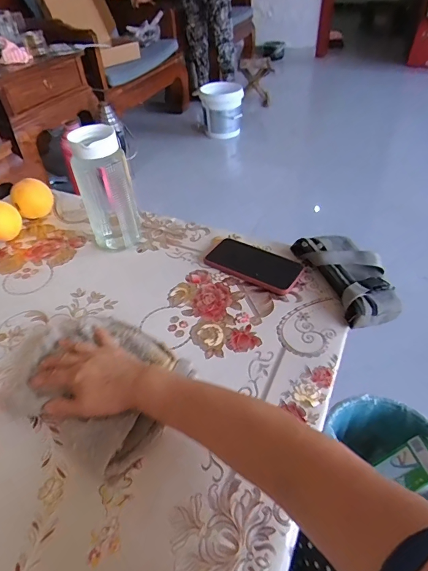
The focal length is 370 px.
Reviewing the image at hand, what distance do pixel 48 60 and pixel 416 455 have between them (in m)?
1.848

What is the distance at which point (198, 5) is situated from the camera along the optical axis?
2.301m

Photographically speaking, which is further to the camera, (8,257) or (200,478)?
(8,257)

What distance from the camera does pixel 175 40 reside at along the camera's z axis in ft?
7.349

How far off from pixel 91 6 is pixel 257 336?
2425mm

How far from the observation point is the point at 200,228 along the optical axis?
2.409 feet

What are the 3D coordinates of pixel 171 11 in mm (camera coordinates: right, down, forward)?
(-247, -1605, 2180)

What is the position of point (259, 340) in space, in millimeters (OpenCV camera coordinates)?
(65, 79, 534)

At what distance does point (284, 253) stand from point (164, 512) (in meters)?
0.452

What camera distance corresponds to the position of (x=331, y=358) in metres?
0.508

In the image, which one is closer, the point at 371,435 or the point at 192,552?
the point at 192,552

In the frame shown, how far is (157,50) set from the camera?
2.179 metres

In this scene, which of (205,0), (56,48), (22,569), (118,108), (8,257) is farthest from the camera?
(205,0)

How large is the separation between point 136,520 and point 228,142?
90.90 inches

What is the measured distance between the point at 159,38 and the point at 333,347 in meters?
2.366

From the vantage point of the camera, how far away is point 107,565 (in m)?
0.350

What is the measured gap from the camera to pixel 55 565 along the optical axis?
351 millimetres

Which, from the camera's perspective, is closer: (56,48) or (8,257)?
(8,257)

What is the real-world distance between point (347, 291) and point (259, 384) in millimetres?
206

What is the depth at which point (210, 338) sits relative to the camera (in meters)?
0.537

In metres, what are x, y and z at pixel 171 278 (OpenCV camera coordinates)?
(-0.072, -0.012, 0.634)

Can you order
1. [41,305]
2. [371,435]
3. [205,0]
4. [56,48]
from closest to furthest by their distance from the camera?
[41,305] → [371,435] → [56,48] → [205,0]

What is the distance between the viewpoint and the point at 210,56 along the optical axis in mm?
2548
